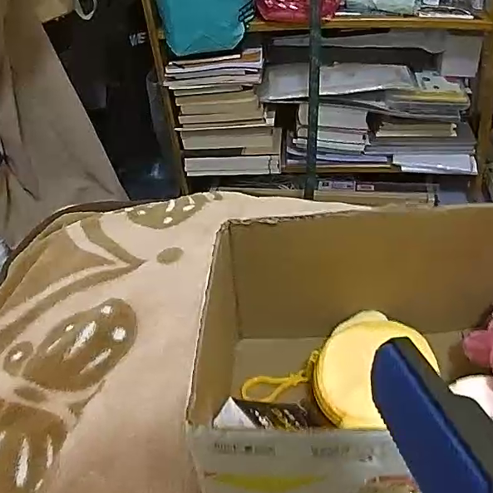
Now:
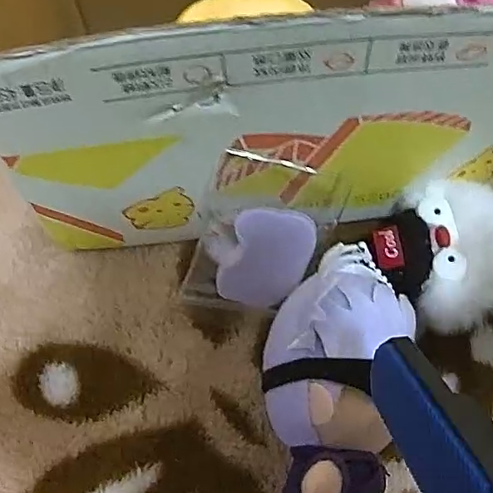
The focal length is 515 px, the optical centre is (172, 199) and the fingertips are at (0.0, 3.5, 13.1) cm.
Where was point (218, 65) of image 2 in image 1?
[379, 446]
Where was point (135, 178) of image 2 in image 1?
[293, 490]
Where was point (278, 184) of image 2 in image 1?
out of view
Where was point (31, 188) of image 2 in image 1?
[213, 487]
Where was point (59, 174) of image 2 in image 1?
[238, 483]
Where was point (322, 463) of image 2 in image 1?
out of view
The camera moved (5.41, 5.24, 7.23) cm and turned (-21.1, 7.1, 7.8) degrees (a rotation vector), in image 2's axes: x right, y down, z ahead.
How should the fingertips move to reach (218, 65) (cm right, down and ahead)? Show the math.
In image 1: (379, 446)
Lens distortion: too large to triangulate
Estimated depth ≈ 13.2 cm
Right of the camera = (x − centre x) × depth ÷ focal length = (218 − 172) × 13.2 ÷ 515 = 1.2 cm
Down from the camera = (y − centre y) × depth ÷ focal length = (65 − 199) × 13.2 ÷ 515 = -3.4 cm
From the fingertips = (right, down, depth) − fingertips = (1.2, -3.4, 13.2) − (0.0, 3.5, 13.1) = (1.2, -6.9, 0.1) cm
Would closing now pinch that exact spot? no
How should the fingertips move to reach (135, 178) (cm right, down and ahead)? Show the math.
In image 1: (293, 490)
Lens distortion: too large to triangulate
Estimated depth ≈ 17.6 cm
Right of the camera = (x − centre x) × depth ÷ focal length = (135 − 172) × 17.6 ÷ 515 = -1.3 cm
Down from the camera = (y − centre y) × depth ÷ focal length = (178 − 199) × 17.6 ÷ 515 = -0.7 cm
From the fingertips = (right, down, depth) − fingertips = (-1.3, -0.7, 17.6) − (0.0, 3.5, 13.1) = (-1.3, -4.2, 4.5) cm
Would closing now pinch that exact spot? no
